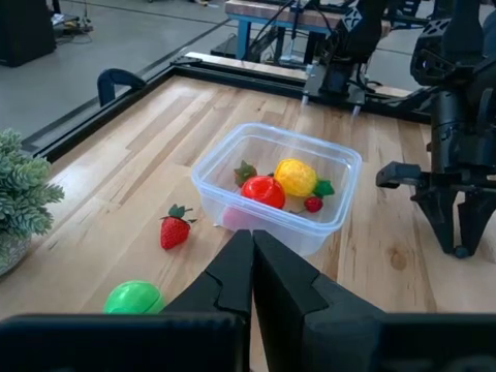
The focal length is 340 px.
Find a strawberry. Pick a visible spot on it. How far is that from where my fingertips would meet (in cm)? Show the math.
Where the fingertips would meet: pixel (257, 247), depth ≈ 11.0 cm
Strawberry: pixel (175, 231), depth ≈ 36.5 cm
Forward = object depth − fingertip depth = 36.5 − 11.0 = 25.5 cm
Right of the fingertips ≈ -6.6 cm
Down from the fingertips ≈ 2.7 cm
Total distance = √(forward² + right² + down²) = √(25.5² + (-6.6)² + 2.7²) = 26.5 cm
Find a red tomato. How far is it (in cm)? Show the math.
Position in the image: (261, 189)
Edge pixels: (245, 182), (284, 196)
Span in the image = √((284 − 245)² + (196 − 182)²) = 41 px
Real span ≈ 5.0 cm
Depth = focal length × real span / span in the image = 340 × 5.0 / 41 = 41.5 cm
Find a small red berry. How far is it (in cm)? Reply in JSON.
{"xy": [312, 202], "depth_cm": 42.4}
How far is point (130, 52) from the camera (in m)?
3.590
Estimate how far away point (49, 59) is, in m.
3.299
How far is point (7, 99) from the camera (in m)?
2.559
